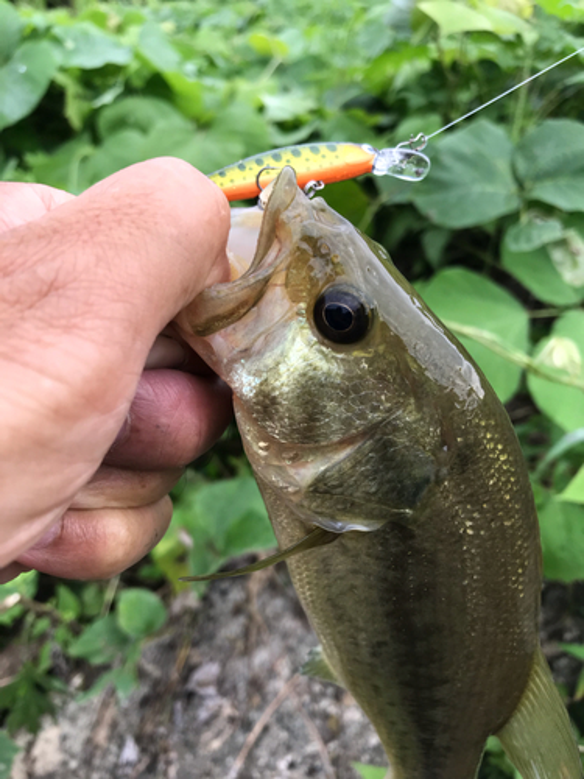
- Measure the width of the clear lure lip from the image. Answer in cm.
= 0.7
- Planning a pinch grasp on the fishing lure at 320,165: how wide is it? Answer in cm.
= 1.0
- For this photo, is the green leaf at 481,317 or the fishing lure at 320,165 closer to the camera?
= fishing lure
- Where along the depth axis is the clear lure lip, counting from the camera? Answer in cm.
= 17.0
